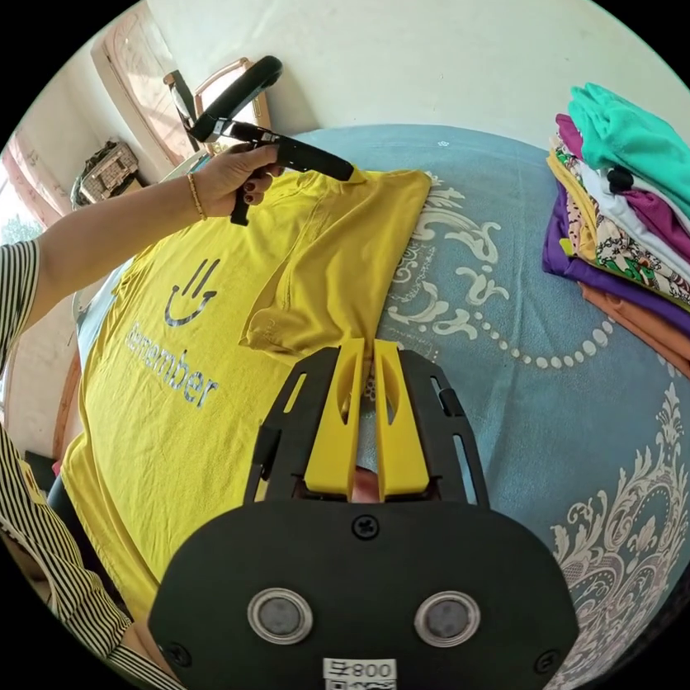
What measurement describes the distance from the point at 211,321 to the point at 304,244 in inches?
6.31

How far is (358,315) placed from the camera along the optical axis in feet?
0.71

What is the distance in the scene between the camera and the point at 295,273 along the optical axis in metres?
0.25

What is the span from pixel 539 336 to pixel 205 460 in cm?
35.1

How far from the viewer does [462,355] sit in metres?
0.18

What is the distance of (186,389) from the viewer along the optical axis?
24.8 centimetres

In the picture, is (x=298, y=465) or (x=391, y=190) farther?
(x=391, y=190)

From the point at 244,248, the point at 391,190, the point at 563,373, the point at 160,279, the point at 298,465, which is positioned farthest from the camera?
the point at 160,279

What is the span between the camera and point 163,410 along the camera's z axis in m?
0.25

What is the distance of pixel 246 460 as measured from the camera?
191mm

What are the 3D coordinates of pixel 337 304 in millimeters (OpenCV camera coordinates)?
(-8, -40, 224)

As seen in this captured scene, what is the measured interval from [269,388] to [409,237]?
22.8 cm

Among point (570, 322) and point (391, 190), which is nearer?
point (570, 322)

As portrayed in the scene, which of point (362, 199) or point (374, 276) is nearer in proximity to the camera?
point (374, 276)

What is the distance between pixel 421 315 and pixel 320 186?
0.971 feet

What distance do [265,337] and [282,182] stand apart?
37.4cm

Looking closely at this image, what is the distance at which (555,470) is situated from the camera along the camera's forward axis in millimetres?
117

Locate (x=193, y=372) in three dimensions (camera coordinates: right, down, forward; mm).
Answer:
(-191, 34, 256)

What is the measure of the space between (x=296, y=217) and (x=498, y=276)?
0.29m

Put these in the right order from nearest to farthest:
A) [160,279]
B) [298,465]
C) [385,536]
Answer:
[385,536], [298,465], [160,279]

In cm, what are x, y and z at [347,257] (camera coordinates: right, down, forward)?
(0.2, -9.8, 24.9)

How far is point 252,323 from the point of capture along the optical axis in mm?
233

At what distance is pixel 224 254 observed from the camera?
0.34 meters
